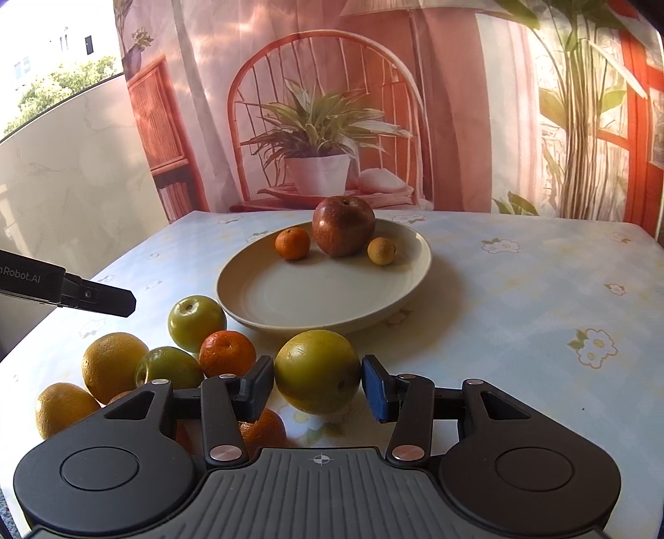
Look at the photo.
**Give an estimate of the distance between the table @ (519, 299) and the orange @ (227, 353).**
Straight line: 22.9 centimetres.

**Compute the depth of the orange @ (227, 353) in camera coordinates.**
Roughly 19.0 centimetres from the viewpoint.

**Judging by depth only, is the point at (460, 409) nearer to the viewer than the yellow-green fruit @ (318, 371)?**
yes

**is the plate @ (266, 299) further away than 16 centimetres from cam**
yes

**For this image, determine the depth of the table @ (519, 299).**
I'd estimate 22.0 centimetres.

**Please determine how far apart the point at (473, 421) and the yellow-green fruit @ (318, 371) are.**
Looks like 7.5 centimetres.

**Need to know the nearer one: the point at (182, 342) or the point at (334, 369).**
The closer one is the point at (334, 369).

